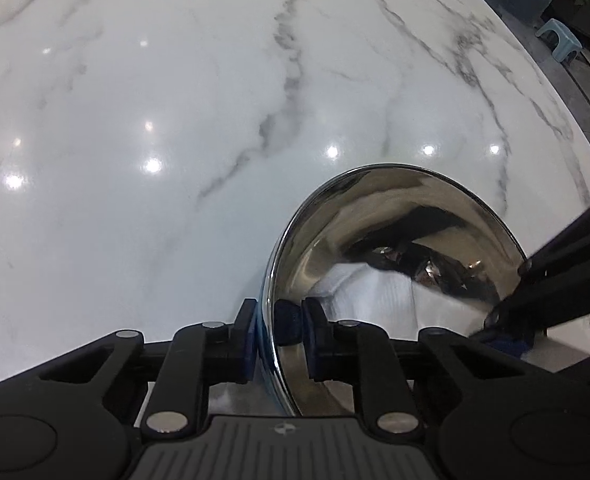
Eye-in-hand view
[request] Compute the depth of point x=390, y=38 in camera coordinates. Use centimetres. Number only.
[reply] 32.6
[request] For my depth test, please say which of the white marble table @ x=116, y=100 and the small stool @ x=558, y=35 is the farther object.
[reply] small stool
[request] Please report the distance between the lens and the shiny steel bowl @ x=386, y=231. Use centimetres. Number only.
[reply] 19.5
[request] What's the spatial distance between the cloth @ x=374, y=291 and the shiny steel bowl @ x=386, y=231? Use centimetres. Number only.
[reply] 3.1
